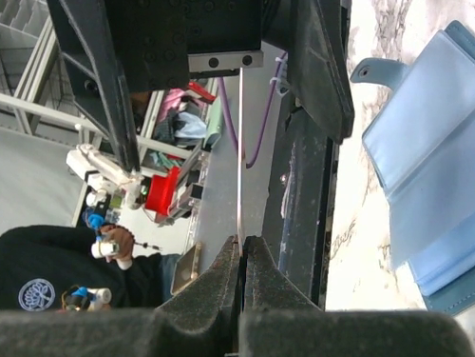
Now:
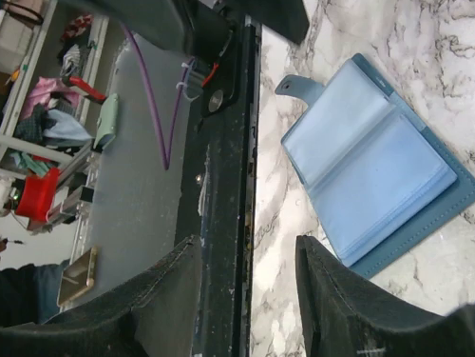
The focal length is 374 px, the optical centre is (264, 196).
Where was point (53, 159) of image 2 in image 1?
[182, 157]
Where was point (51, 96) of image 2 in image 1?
[181, 100]
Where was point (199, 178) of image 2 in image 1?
[283, 178]
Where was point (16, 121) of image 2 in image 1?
[153, 124]
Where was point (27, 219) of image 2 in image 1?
[154, 212]
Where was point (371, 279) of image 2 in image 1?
[457, 316]
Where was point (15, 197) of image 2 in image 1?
[144, 193]
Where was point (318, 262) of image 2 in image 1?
on the gripper
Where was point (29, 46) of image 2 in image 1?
hidden
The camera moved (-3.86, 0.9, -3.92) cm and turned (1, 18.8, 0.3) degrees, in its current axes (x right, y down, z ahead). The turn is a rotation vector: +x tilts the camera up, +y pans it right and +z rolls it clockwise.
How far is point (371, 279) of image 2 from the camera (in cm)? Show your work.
In image 1: (457, 316)
Lens distortion: small
Corrected for the turn = (457, 316) rotated by (-1, -18.8, -0.3) degrees = (321, 310)
Shift in x = 321 - 371 = -50 px
Pixels from centre = 321 - 264 = 57 px
Depth = (focal length * move right - pixels from centre * move ahead) / shift = (374 * (-3.86) - 57 * (-3.92)) / (-50) = (-1443.64 - (-223.44)) / (-50) = -1220.2 / (-50) = 24.4 cm
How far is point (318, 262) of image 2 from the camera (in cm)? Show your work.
In image 1: it moves with the camera, so can't triangulate
Estimated depth: about 11.2 cm
